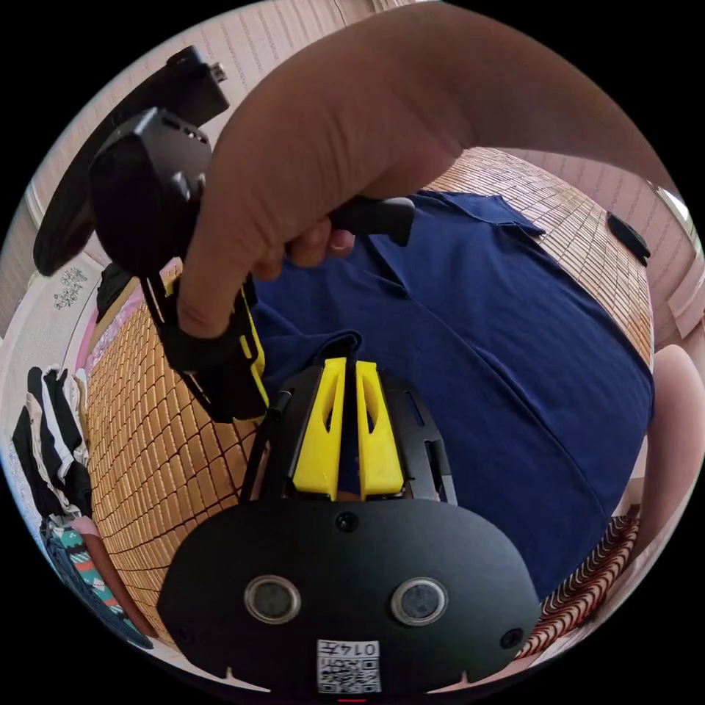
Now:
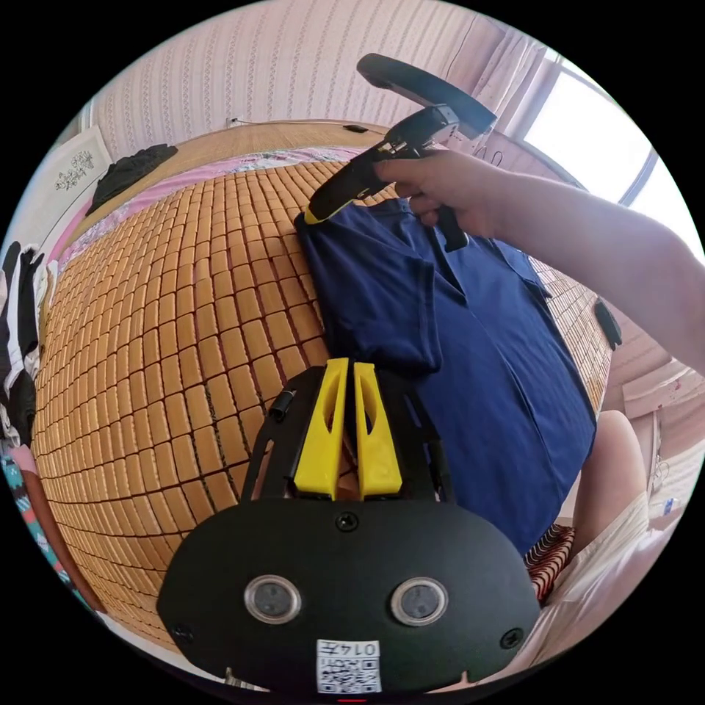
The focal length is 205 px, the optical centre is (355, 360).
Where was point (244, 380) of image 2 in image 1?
[201, 448]
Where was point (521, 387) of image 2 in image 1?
[514, 380]
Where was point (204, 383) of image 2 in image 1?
[181, 454]
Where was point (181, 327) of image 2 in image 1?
[164, 412]
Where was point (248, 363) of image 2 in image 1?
[202, 433]
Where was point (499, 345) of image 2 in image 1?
[467, 332]
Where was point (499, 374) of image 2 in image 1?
[471, 374]
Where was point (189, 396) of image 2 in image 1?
[175, 465]
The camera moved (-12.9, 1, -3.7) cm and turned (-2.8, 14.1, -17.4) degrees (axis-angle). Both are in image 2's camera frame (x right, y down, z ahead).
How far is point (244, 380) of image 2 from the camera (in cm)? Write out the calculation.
Match in image 1: (201, 448)
Lens distortion: too large to triangulate
Depth by eye ≈ 16.7 cm
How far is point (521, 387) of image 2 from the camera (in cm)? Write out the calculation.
Match in image 1: (514, 380)
Lens distortion: too large to triangulate
Depth by eye ≈ 22.0 cm
